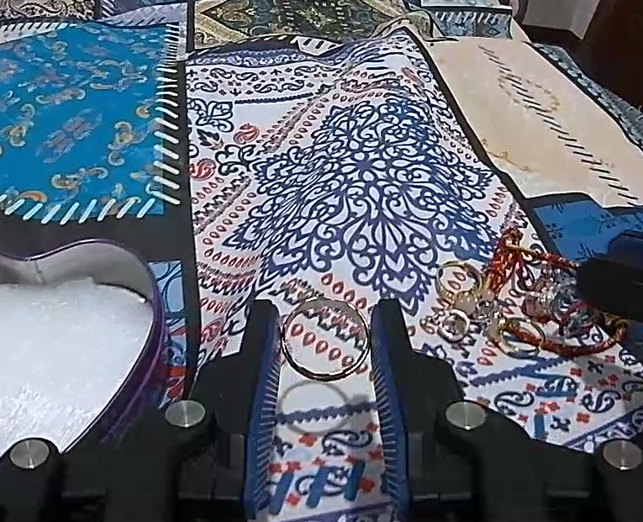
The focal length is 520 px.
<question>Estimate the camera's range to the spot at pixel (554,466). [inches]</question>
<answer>2.9 in</answer>
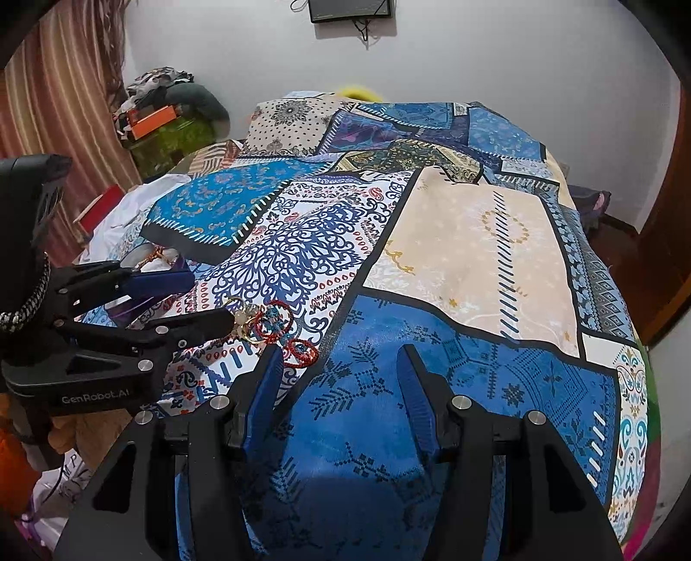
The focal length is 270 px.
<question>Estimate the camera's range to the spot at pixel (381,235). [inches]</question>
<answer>7.9 in</answer>
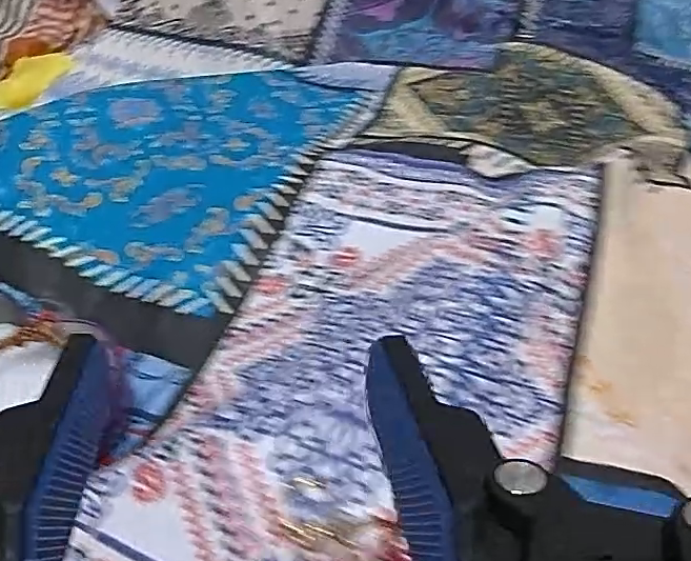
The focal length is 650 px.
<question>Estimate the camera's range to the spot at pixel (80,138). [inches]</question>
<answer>14.8 in</answer>
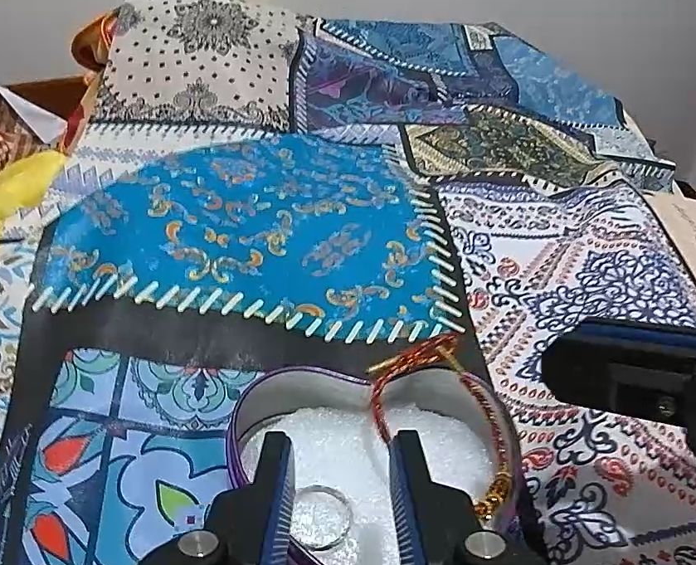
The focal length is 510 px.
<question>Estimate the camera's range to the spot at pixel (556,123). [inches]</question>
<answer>24.3 in</answer>
